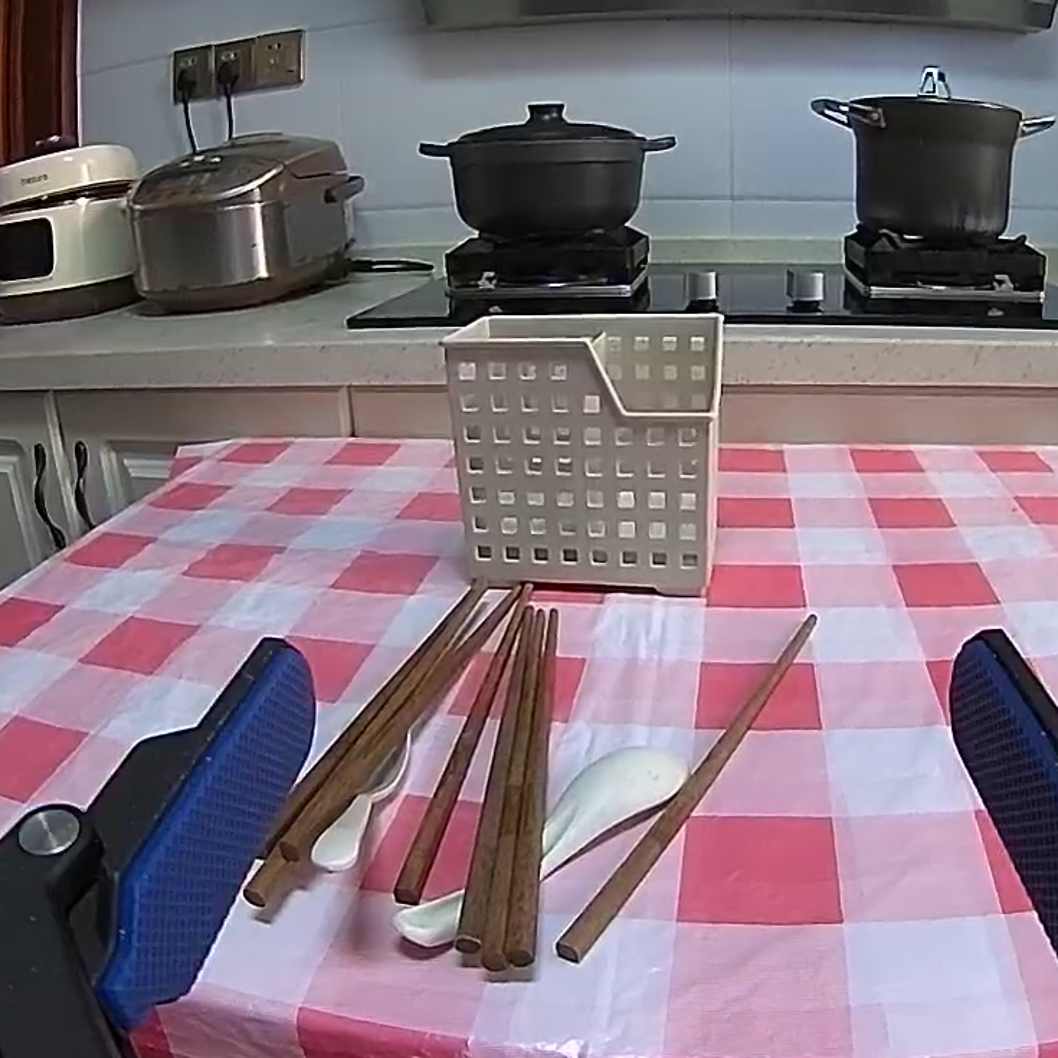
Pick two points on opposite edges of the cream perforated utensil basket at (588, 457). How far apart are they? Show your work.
Actual size ≈ 14.4 cm
Opposite edges: (455, 454), (717, 454)
Size in the image = 717 − 455 = 262 px
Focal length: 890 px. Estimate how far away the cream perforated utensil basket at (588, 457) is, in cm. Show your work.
Depth = focal length × actual size / size in the image = 890 × 14.4 / 262 = 48.9 cm
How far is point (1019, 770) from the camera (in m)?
0.09
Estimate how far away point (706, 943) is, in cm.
25.1
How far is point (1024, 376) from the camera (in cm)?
71.4
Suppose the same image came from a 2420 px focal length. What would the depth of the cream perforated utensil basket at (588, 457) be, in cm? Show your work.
Depth = focal length × actual size / size in the image = 2420 × 14.4 / 262 = 133.0 cm
